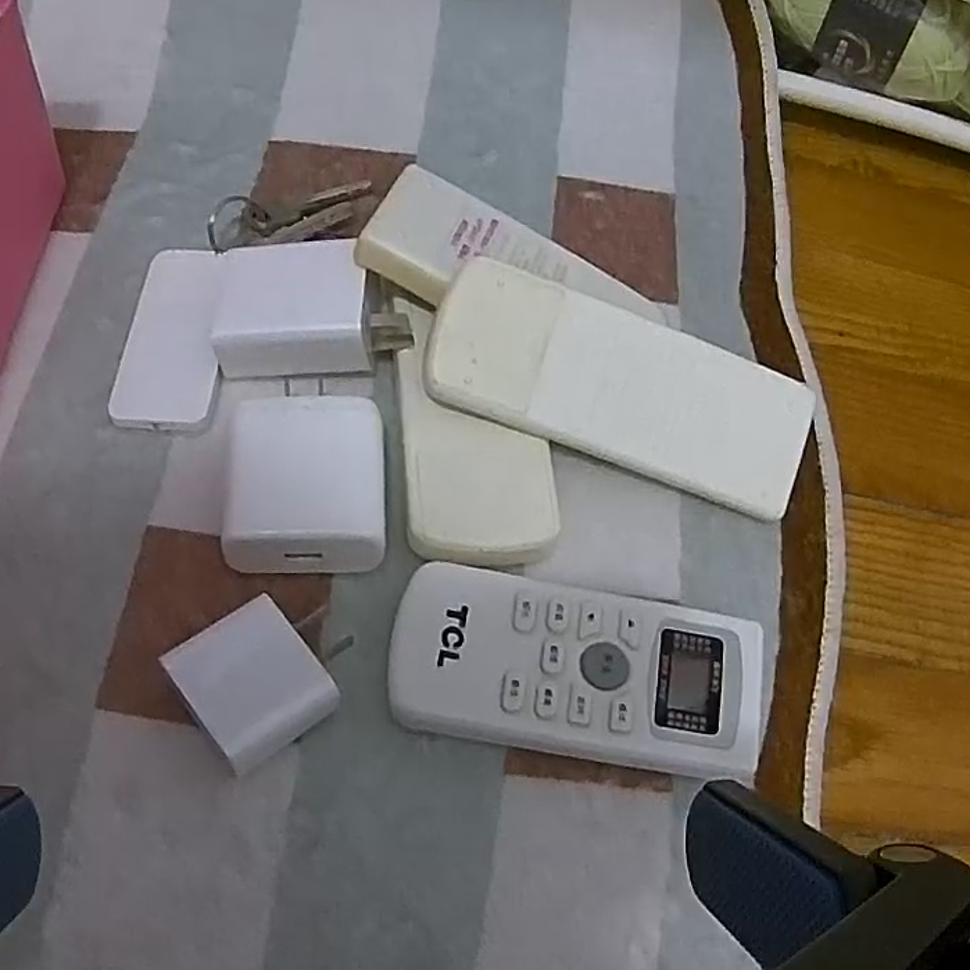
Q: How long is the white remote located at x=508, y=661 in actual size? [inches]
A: 4.8 in.
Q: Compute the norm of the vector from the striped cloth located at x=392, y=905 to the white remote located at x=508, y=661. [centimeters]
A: 8.6 cm.
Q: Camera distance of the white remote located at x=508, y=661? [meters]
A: 0.327 m.
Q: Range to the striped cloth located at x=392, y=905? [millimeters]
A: 307 mm.
